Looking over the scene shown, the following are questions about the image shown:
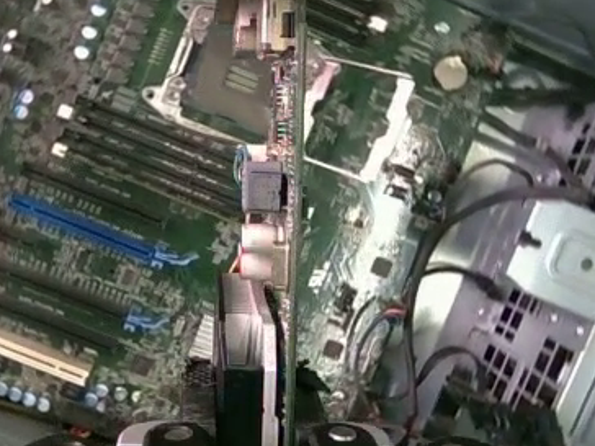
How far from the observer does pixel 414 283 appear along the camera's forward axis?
0.40 metres

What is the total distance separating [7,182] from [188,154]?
109mm

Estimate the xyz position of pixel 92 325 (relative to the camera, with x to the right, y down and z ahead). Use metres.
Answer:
(-0.124, 0.062, 0.380)

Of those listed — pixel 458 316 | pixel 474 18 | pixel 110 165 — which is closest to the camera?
pixel 110 165

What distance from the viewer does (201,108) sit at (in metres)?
0.37

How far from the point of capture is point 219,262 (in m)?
0.39

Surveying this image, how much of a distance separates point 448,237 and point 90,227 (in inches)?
8.60

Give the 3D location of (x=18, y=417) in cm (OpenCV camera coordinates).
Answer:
(-16.7, 11.7, 37.4)

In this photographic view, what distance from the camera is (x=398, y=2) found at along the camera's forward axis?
0.38m

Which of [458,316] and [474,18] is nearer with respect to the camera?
[474,18]

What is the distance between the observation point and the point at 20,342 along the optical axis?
36.6 centimetres

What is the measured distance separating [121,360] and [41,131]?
0.15 m

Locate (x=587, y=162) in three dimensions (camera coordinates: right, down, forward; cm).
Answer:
(17.0, -3.6, 40.1)

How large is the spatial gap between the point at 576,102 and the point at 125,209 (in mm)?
287

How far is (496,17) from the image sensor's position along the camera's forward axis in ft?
1.28

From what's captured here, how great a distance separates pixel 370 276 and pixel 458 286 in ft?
0.20

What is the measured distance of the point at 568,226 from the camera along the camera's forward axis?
32.9cm

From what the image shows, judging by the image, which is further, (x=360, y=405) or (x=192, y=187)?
(x=360, y=405)

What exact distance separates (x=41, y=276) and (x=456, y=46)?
284 mm

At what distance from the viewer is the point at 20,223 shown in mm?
366

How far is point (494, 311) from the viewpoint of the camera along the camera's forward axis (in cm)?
42.8

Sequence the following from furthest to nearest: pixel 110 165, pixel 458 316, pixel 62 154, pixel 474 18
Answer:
pixel 458 316, pixel 474 18, pixel 110 165, pixel 62 154

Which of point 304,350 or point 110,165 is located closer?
point 110,165
